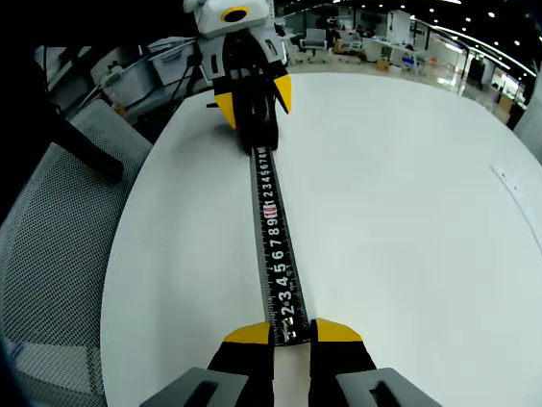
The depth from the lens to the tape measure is 13 cm.
